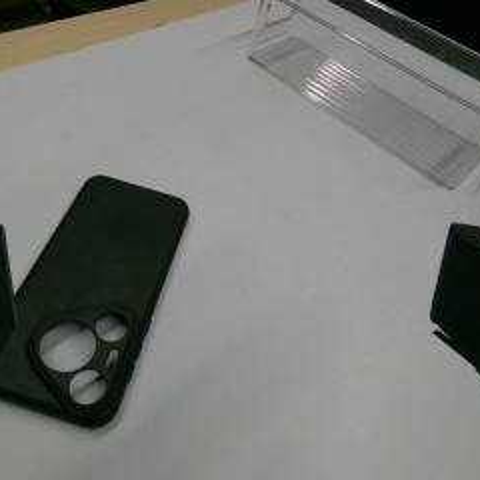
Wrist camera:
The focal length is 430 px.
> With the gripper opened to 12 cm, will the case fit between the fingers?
Yes.
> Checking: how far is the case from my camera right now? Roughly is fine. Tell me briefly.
Approximately 26 cm.
